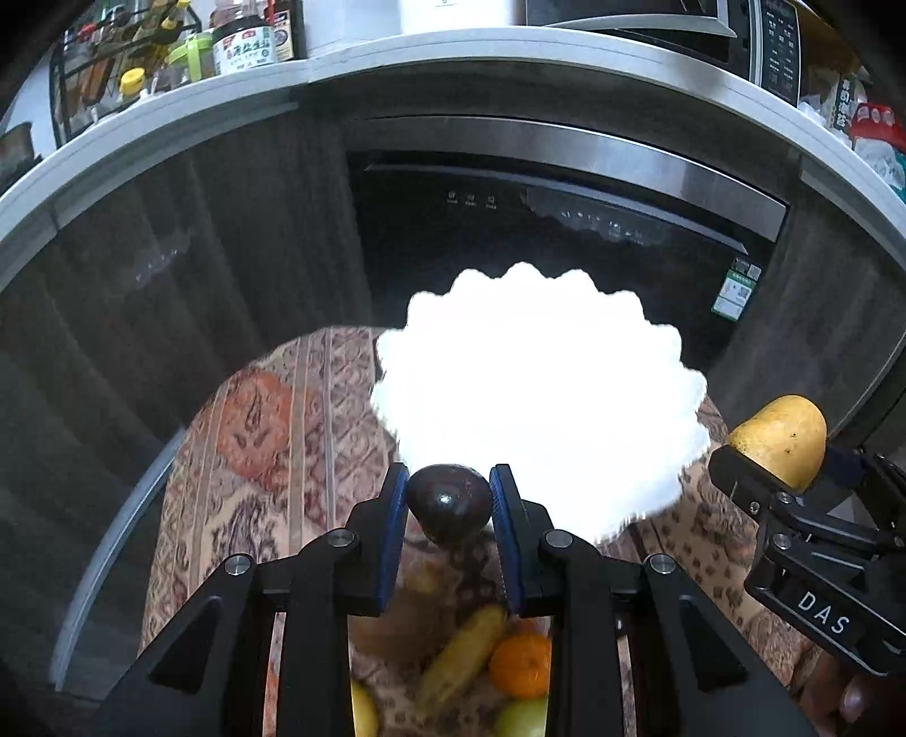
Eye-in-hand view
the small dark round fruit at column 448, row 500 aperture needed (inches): 1.0
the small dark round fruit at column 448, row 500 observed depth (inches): 4.1
